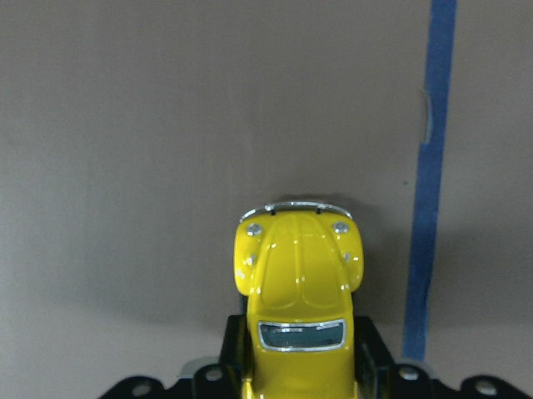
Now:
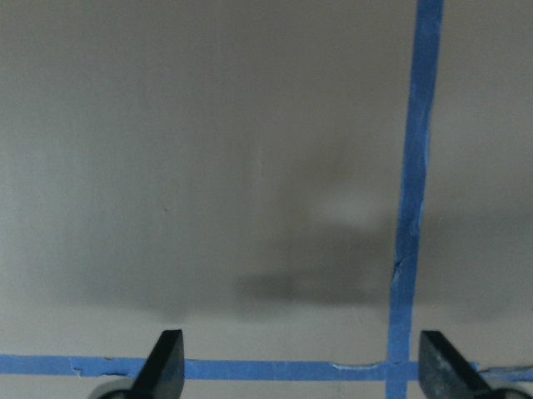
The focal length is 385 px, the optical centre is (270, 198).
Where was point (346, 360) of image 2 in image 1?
out of view
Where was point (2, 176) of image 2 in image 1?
[21, 341]
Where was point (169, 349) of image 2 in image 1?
on the gripper
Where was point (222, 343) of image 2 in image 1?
out of view
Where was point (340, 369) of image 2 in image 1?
out of view
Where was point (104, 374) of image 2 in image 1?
out of view
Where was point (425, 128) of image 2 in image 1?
[423, 295]
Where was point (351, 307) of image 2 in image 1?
out of view
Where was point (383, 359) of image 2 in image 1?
out of view
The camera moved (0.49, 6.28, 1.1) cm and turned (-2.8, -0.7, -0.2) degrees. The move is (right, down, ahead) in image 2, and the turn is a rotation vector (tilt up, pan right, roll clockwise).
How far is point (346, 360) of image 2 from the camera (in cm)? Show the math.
Same point in image 1: out of view, so can't triangulate
Depth by eye ≈ 17.6 cm
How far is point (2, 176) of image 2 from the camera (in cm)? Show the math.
Same point in image 1: (21, 341)
Lens distortion: small
Without the rotation = (21, 341) rotated by (2.8, 0.7, 0.2) degrees = (31, 318)
Parallax in y = 318 - 176 = 142 px
Pixels from centre = 318 - 198 = 120 px
Depth = (focal length · move down - pixels from centre · move ahead) / parallax = (385 · 6.28 - 120 · 1.1) / 142 = (2417.8 - 132) / 142 = 2285.8 / 142 = 16.1 cm
